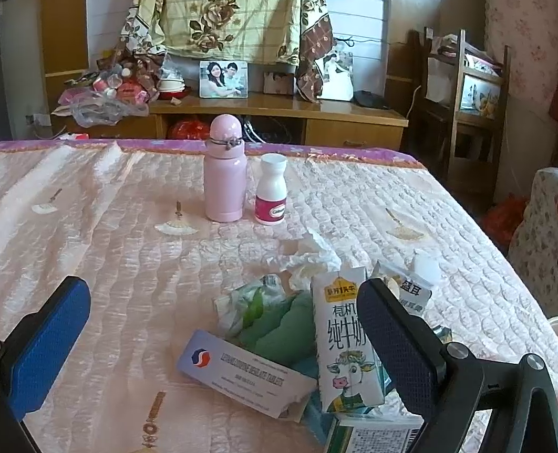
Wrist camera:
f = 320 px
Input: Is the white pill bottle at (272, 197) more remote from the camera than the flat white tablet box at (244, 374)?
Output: Yes
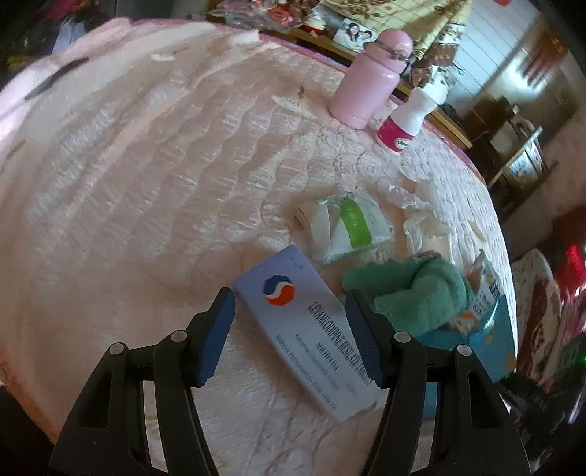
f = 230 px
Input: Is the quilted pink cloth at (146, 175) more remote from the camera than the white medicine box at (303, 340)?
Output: Yes
